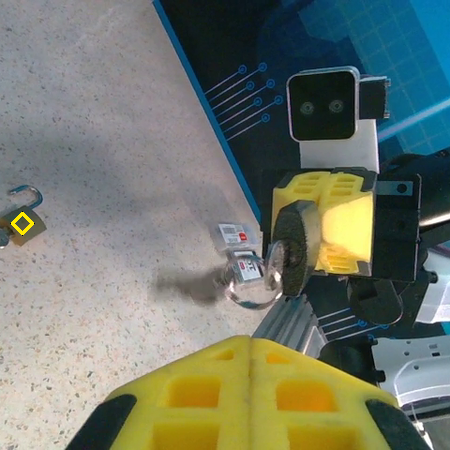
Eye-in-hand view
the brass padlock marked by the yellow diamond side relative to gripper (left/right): left
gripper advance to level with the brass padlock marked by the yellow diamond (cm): 16.7
